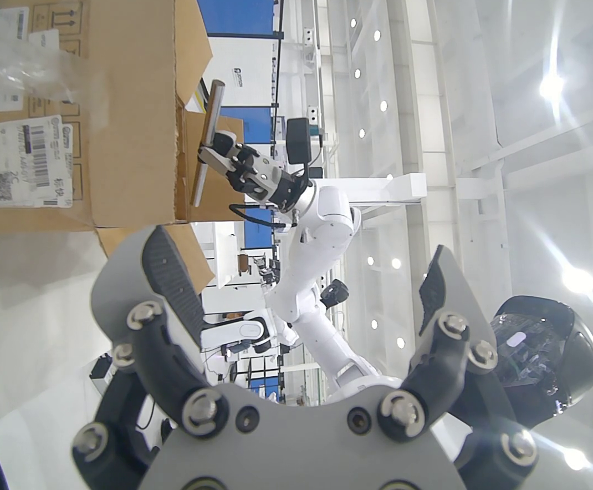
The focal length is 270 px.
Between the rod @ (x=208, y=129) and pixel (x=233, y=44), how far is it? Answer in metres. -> 3.092 m
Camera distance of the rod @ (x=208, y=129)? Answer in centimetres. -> 37.6 cm
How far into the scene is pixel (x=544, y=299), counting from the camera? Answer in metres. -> 0.464 m
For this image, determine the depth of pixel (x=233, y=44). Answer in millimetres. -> 2689 mm
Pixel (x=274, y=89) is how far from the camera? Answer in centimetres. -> 342.3 cm
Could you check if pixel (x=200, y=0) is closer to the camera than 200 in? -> Yes
